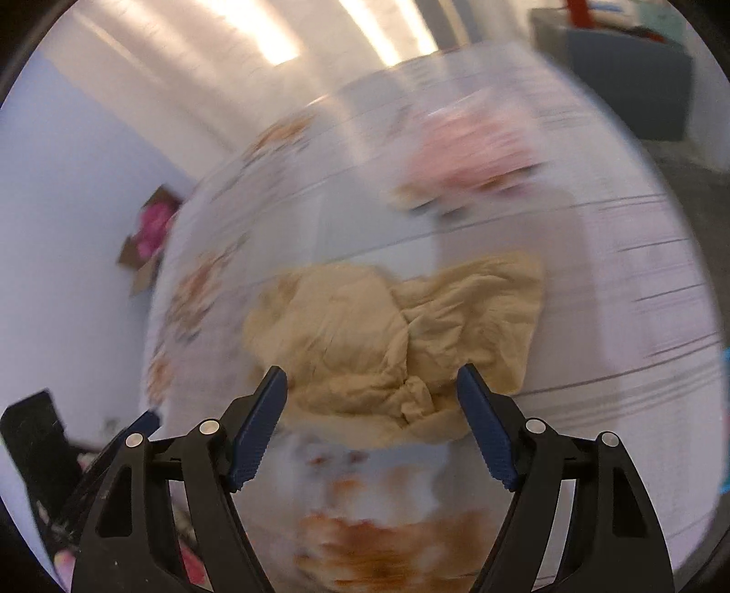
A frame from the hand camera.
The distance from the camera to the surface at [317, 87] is 72.9 centimetres.
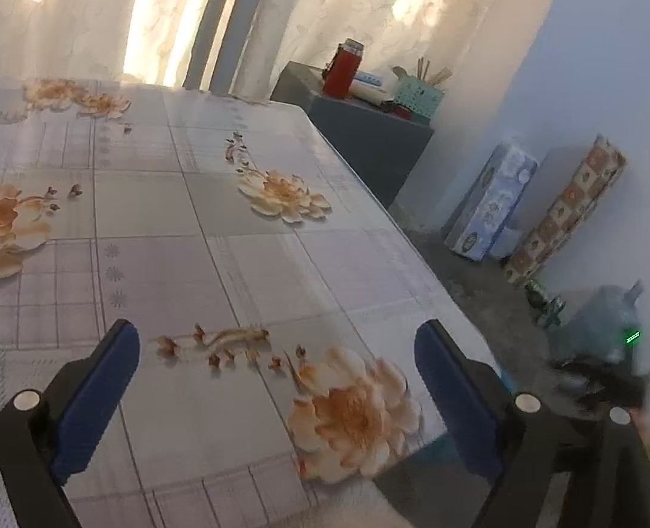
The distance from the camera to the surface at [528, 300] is 154.9 centimetres.
